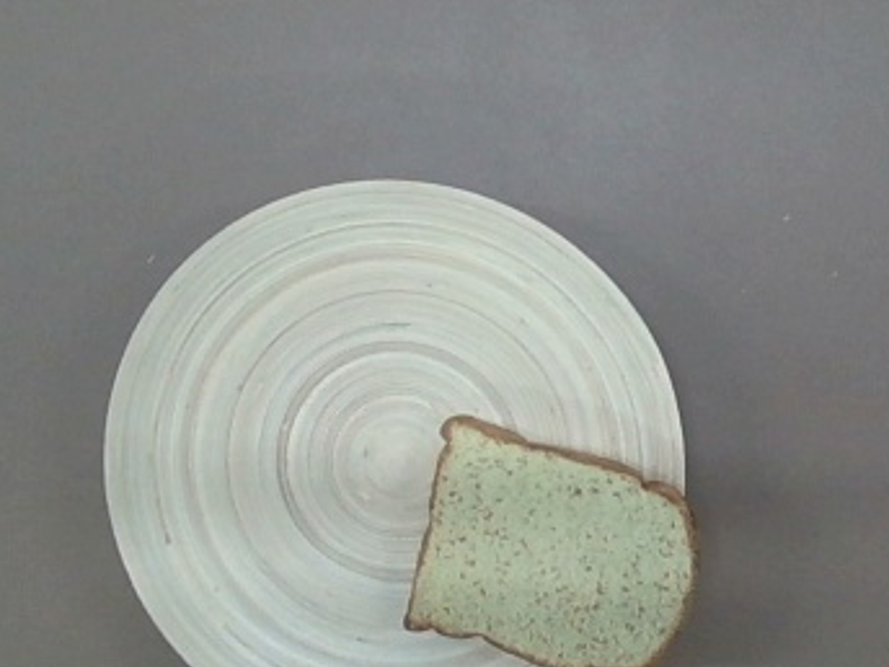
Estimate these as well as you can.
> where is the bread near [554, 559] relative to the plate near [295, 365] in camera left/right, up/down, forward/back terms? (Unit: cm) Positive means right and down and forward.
(+13.7, +9.8, -2.5)
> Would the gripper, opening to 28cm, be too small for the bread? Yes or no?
no
